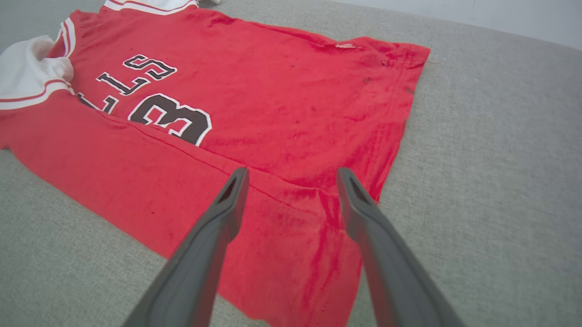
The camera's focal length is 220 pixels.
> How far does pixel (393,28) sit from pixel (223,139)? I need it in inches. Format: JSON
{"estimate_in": 9.6}
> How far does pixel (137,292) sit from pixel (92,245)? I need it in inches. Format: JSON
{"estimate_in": 2.0}
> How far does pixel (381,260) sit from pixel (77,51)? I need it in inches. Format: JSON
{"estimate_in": 15.3}
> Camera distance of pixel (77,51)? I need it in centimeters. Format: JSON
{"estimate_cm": 26.3}
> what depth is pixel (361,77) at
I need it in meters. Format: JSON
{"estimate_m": 0.208}
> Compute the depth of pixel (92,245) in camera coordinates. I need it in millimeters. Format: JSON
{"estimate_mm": 154}
